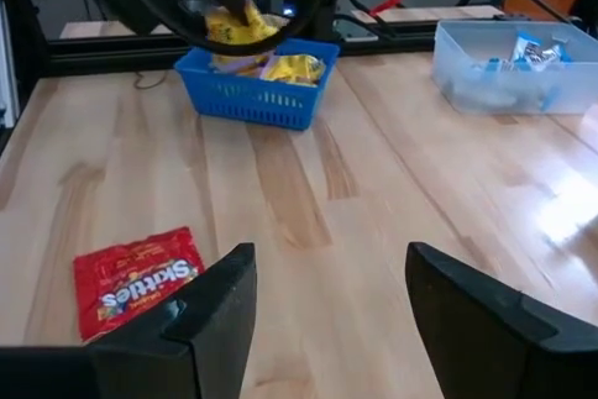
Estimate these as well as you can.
jaw alignment to the red packet at (129, 274) ... Left: 13.1 cm, down: 9.1 cm
left or right from the jaws to the crinkled yellow packet at (227, 31) ... Left
end effector to the red packet at (129, 274) axial ... 14.2 cm
tool tip to the crinkled yellow packet at (227, 31) along axis ... 29.5 cm
Camera frame vertical offset sign from the tool axis for the crinkled yellow packet at (227, 31) ... Up
